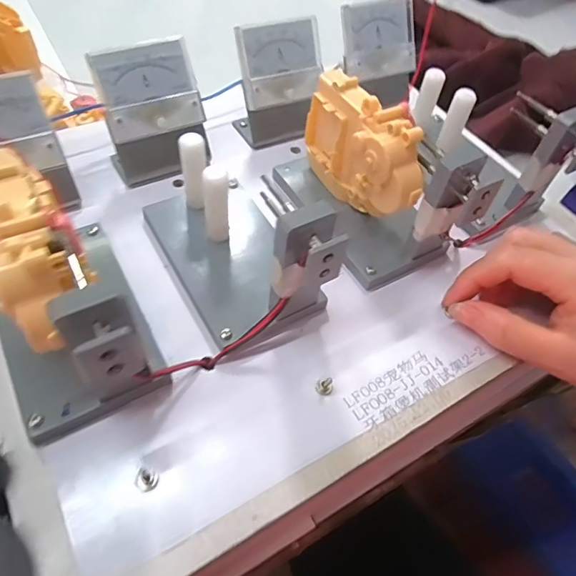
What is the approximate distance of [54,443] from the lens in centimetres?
21.6

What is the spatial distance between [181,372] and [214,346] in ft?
0.075

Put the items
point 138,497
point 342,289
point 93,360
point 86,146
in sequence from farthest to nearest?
point 86,146
point 342,289
point 138,497
point 93,360

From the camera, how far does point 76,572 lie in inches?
7.45

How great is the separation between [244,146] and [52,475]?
10.39 inches

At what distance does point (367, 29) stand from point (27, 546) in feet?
1.316

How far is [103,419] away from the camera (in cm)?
22.5

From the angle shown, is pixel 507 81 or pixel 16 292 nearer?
pixel 16 292

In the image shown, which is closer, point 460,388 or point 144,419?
point 144,419

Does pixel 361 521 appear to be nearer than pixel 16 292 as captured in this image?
No

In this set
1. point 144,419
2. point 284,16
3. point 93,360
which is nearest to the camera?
point 93,360

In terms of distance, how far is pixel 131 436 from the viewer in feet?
0.732

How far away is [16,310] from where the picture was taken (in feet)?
0.613

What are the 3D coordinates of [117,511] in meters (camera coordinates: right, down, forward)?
(-0.075, 0.099, 0.204)

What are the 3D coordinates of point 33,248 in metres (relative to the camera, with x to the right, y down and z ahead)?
(-0.103, -0.016, 0.187)

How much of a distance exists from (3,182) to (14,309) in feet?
0.211

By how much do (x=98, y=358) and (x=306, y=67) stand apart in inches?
11.14

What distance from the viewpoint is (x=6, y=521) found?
19.4 cm

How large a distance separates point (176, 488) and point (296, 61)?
30.3 centimetres

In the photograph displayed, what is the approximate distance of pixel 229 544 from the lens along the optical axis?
0.200m

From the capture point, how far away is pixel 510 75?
21.23 inches

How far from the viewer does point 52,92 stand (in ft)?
1.474

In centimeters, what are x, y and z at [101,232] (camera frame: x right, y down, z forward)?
(-11.8, -3.5, 29.3)
